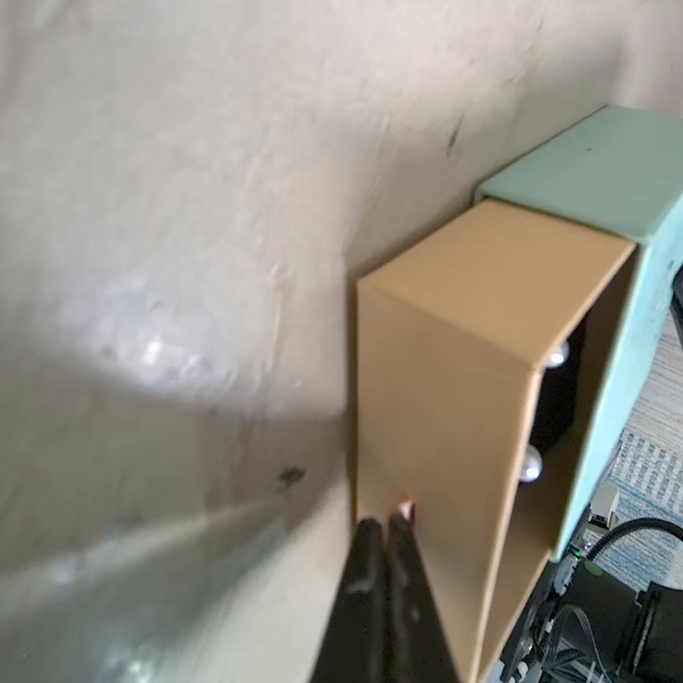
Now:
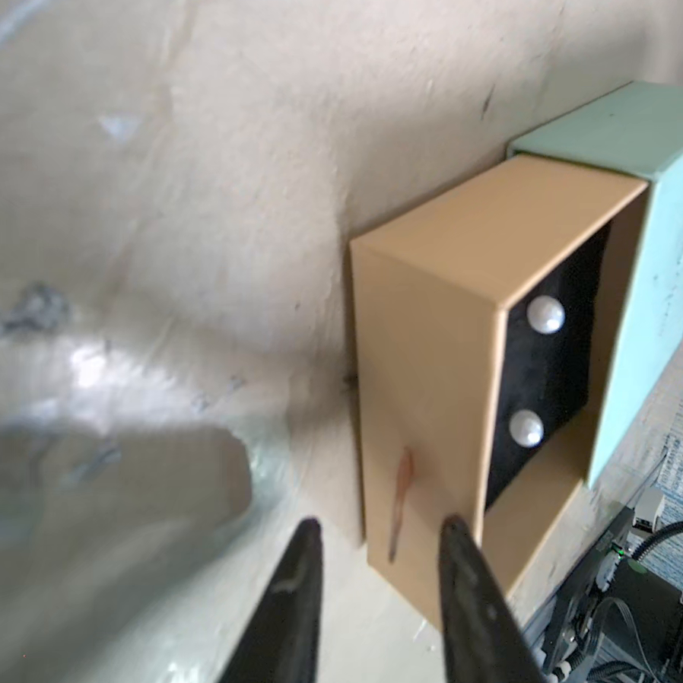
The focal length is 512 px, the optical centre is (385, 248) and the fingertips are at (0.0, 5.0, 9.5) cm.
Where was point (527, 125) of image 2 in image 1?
[498, 161]
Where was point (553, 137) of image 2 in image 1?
[526, 179]
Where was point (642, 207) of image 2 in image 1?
[631, 269]
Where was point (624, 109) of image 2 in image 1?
[601, 144]
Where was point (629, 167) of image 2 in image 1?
[614, 226]
